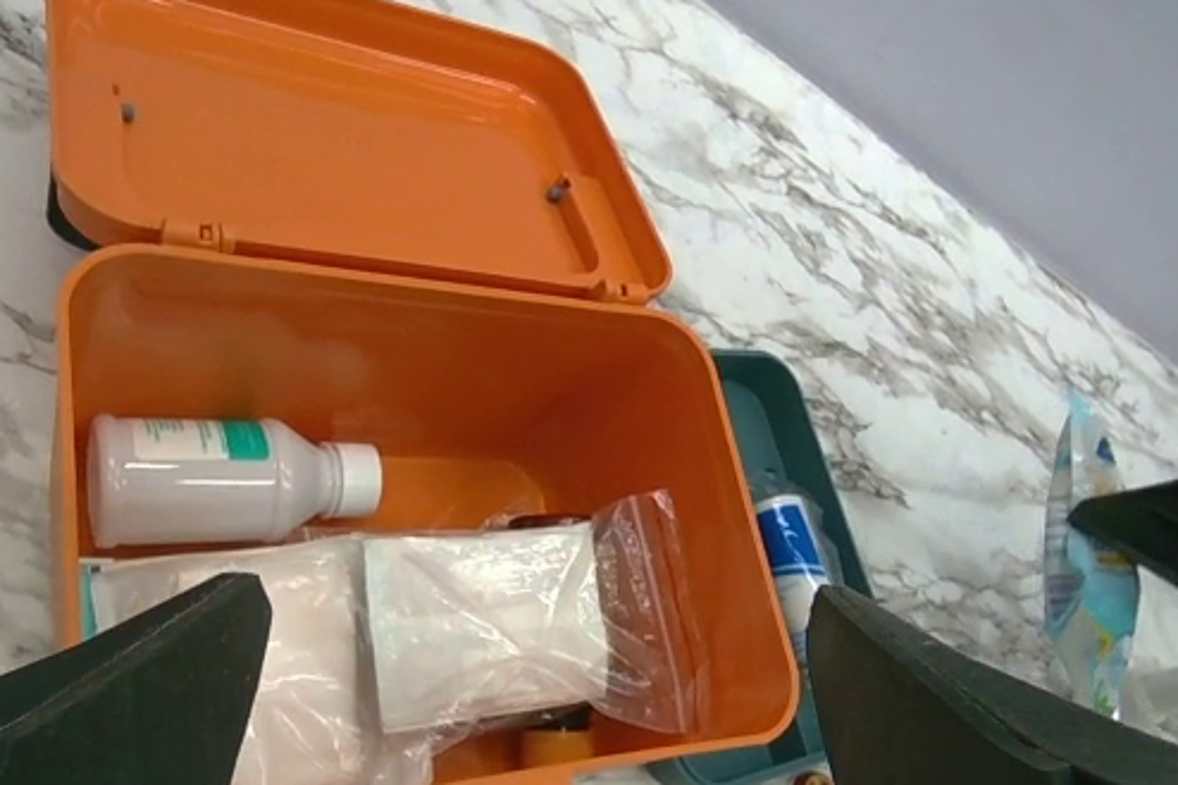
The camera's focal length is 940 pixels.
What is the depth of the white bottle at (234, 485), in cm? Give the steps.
Real span ≈ 4.2 cm
Endpoints: (234, 421), (234, 540)
Span in the image = 540 - 421 = 119 px
Distance = focal length * real span / span in the image = 940 * 4.2 / 119 = 33.2 cm
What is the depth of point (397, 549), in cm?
32.8
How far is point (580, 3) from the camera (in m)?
0.606
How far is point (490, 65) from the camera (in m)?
0.420
